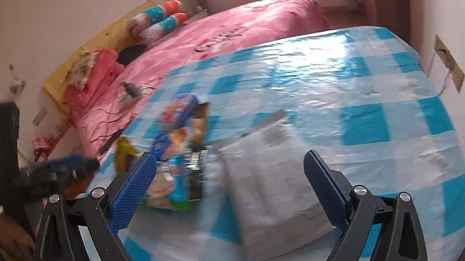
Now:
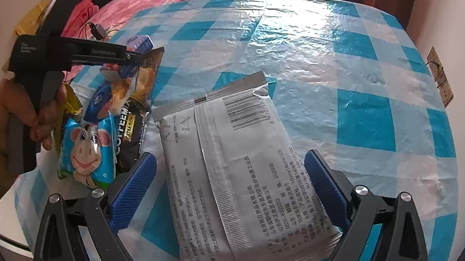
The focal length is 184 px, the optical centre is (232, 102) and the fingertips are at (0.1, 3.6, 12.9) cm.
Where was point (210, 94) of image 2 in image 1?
[249, 130]
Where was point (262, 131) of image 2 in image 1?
[289, 145]
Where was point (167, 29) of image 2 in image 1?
[204, 85]
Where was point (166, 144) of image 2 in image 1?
[226, 165]
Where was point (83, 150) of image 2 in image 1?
[158, 181]
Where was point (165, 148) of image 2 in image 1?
[225, 168]
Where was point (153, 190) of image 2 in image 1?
[218, 200]
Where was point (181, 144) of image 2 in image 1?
[236, 163]
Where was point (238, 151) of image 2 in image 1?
[274, 160]
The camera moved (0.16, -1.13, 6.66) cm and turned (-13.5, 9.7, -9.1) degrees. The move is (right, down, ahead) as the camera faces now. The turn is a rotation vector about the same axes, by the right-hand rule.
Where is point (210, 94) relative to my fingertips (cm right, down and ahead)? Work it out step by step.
In image 1: (249, 130)
Lens distortion: small
With the camera's turn undone = (249, 130) rotated by (13.5, -9.7, 9.1) degrees = (217, 86)
Disparity in y = 86 − 94 = -8 px, too small to triangulate
Depth ≈ 14.1 cm
Right of the camera = (x − centre x) × depth ÷ focal length = (210 − 232) × 14.1 ÷ 184 = -1.7 cm
Down from the camera = (y − centre y) × depth ÷ focal length = (94 − 102) × 14.1 ÷ 184 = -0.6 cm
Offset = (right, down, depth) − fingertips = (-1.7, -0.6, 14.1) − (0.1, 3.6, 12.9) = (-1.8, -4.2, 1.2) cm
Is that point where the fingertips would close? no
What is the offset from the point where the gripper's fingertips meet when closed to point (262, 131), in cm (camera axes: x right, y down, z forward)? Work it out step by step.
In image 1: (289, 145)
Lens distortion: too large to triangulate
Depth ≈ 10.9 cm
Right of the camera = (x − centre x) × depth ÷ focal length = (262 − 232) × 10.9 ÷ 184 = 1.8 cm
Down from the camera = (y − centre y) × depth ÷ focal length = (131 − 102) × 10.9 ÷ 184 = 1.7 cm
Offset = (right, down, depth) − fingertips = (1.8, 1.7, 10.9) − (0.1, 3.6, 12.9) = (1.7, -1.9, -2.0) cm
Is that point where the fingertips would close? no
